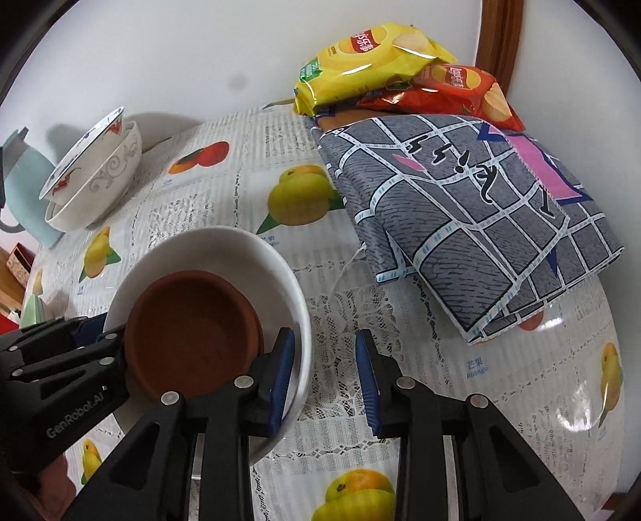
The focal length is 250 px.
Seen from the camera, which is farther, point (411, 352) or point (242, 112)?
point (242, 112)

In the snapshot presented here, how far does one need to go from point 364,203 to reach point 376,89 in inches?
6.75

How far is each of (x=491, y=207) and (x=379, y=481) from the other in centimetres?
19.4

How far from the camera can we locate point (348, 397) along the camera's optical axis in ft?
0.423

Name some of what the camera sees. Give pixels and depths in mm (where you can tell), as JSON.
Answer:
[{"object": "small brown clay dish", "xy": [188, 329], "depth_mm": 114}, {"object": "pale teal kettle", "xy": [24, 188]}, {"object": "white bowl", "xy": [224, 249], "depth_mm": 124}, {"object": "folded grey checked cloth", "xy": [473, 225]}]

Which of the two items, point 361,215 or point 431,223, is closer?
point 431,223

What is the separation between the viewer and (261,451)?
70 mm

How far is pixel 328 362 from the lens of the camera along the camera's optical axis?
0.457 feet

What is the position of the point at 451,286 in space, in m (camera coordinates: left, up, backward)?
(-0.054, -0.006, -0.096)

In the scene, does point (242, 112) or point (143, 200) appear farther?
point (242, 112)

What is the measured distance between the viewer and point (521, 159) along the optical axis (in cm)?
15.2

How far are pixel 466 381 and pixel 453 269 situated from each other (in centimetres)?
8.0

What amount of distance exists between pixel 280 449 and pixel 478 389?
0.126 metres

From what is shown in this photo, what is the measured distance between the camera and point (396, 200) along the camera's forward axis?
0.122 meters

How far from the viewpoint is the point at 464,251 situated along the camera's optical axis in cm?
9.8

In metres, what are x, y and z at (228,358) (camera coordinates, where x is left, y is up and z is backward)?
(0.048, -0.042, -0.110)

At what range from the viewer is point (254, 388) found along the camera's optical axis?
71 millimetres

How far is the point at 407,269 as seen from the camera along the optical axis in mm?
142
